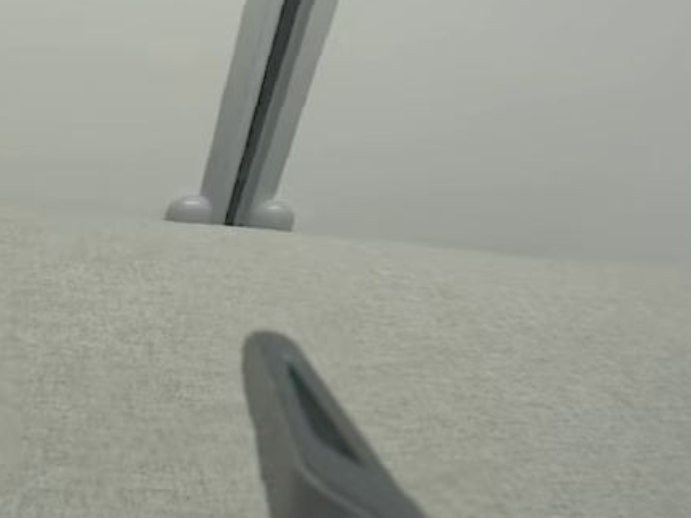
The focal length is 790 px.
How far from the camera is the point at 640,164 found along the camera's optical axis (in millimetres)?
803

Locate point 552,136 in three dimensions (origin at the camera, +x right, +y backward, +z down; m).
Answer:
(0.173, -0.758, -0.107)

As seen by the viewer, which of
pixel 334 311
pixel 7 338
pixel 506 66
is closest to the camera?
pixel 7 338

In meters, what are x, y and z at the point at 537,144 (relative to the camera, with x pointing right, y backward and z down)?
(0.160, -0.757, -0.100)

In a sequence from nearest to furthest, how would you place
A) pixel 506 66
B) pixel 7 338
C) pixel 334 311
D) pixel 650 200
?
pixel 7 338
pixel 334 311
pixel 506 66
pixel 650 200

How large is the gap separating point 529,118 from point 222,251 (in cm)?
46.1

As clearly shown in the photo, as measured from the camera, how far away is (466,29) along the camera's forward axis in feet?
2.216

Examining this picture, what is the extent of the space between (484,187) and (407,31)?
0.173m

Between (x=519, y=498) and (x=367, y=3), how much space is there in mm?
475

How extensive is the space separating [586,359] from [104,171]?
41.9 cm

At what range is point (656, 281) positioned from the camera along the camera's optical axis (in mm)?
449

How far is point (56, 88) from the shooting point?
0.574 meters

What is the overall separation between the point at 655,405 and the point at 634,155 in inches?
20.28

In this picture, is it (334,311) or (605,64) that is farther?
(605,64)

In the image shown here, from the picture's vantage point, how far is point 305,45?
639 millimetres

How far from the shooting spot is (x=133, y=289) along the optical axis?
0.953 feet

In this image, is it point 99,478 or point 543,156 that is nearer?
point 99,478

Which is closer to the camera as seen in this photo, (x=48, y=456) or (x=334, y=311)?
(x=48, y=456)

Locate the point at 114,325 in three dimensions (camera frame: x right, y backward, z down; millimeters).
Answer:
(-79, -264, 23)

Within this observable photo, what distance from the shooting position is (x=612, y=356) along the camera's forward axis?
348 mm

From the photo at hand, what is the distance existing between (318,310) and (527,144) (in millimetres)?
481

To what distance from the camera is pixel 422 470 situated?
244mm

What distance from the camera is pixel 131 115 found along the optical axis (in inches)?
23.98
